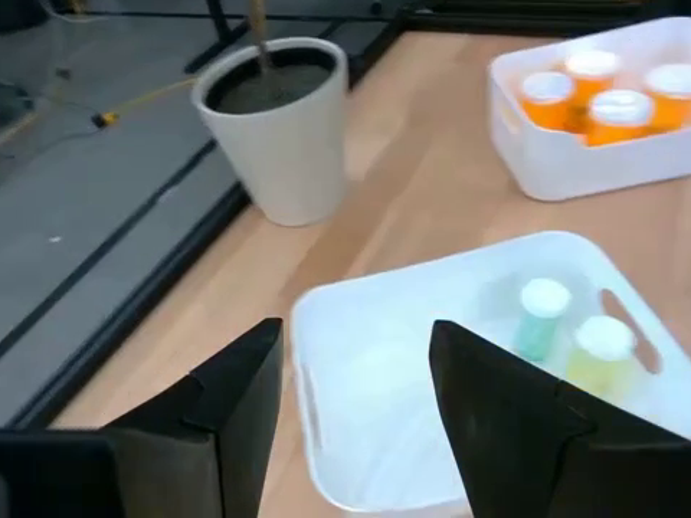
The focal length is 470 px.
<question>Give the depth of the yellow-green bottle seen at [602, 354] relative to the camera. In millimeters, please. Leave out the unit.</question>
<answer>263</answer>
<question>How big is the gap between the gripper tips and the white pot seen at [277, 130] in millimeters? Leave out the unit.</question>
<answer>296</answer>
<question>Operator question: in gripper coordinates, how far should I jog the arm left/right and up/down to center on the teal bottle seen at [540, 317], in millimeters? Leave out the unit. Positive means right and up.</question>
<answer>129, -75</answer>
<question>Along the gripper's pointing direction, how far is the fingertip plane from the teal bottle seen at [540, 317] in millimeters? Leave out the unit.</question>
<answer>166</answer>
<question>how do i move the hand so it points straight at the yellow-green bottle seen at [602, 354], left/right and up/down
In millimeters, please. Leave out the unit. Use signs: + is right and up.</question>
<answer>152, -83</answer>
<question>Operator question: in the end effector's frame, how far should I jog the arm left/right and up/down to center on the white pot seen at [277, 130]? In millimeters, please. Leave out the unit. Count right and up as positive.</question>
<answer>-43, 29</answer>
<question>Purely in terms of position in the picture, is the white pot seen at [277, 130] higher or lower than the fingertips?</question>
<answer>higher</answer>
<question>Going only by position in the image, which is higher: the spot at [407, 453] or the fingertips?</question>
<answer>the fingertips</answer>
